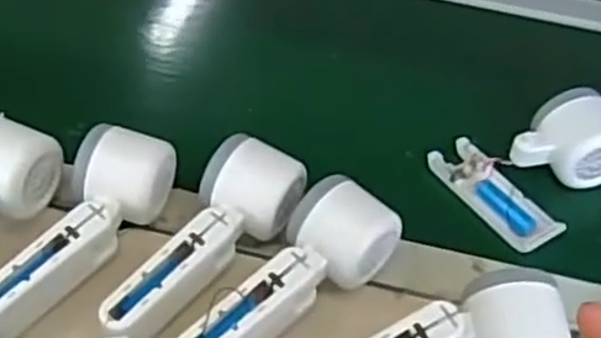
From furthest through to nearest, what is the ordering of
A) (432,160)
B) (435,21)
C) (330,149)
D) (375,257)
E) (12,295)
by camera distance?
(330,149), (435,21), (432,160), (375,257), (12,295)

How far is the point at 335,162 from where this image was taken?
1252 mm

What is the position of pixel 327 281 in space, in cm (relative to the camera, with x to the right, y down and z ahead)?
(1.7, 7.3, 52.9)

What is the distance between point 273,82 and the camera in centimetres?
129.0

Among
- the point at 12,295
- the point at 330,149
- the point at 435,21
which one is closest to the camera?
the point at 12,295

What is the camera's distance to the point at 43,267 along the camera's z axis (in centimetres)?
48.9

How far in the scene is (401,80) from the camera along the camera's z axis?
1.173 meters

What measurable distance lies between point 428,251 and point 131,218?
0.666 feet

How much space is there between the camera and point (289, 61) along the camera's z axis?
1.271m

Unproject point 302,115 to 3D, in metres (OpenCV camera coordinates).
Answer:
(0.004, -0.083, 1.276)

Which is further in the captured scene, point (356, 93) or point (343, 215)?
point (356, 93)

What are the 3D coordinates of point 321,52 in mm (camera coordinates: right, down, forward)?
(32, -176, 1243)

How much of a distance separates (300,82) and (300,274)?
798mm

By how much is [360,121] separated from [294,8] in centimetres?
20.1

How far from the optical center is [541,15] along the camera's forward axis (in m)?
0.826

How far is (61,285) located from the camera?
50.8 cm

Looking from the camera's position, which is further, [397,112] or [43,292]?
[397,112]

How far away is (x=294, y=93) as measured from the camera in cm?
128.1

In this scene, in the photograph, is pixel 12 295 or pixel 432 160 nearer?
pixel 12 295

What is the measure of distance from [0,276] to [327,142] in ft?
2.666

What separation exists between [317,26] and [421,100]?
0.203m

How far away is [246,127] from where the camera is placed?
1.310m

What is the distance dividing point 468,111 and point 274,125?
0.326 metres
